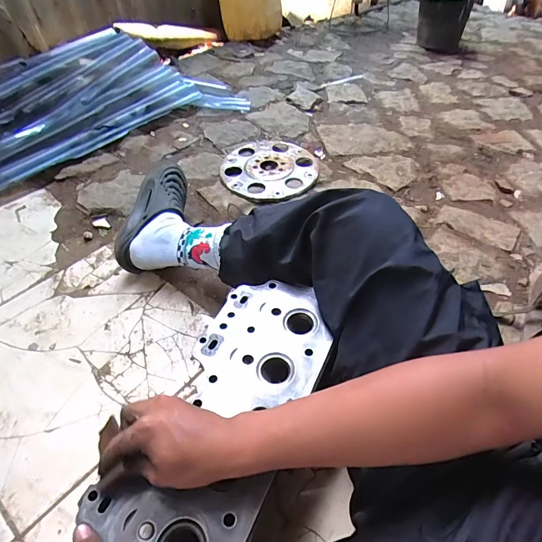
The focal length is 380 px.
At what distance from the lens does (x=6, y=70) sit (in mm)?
1100

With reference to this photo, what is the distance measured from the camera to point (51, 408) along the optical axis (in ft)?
1.96

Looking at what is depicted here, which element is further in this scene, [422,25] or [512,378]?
[422,25]

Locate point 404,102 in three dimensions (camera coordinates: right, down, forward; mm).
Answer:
(488, -614, 1375)

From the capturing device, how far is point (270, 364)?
19.77 inches

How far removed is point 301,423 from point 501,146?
118.6 centimetres

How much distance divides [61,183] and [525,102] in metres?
1.56

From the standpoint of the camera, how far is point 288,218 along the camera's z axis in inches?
22.25

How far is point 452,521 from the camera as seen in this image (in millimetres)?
328

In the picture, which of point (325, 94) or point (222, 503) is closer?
point (222, 503)

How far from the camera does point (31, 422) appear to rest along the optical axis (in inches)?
22.98

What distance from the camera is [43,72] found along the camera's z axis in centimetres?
114.2

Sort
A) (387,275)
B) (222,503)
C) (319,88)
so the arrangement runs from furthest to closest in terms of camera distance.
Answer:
1. (319,88)
2. (387,275)
3. (222,503)

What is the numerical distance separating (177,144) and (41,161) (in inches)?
14.21

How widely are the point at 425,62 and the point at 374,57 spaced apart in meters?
0.22

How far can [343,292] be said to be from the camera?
0.50m

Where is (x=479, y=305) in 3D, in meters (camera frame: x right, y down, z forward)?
(0.264, 0.044, 0.477)

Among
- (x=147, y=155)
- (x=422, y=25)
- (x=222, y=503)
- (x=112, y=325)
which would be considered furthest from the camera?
(x=422, y=25)

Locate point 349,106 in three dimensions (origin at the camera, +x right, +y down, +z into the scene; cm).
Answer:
(27.6, -58.3, 133.3)

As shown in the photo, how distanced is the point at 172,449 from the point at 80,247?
0.64m

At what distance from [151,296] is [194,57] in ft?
3.89

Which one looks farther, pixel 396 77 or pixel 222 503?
pixel 396 77

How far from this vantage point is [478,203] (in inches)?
38.40
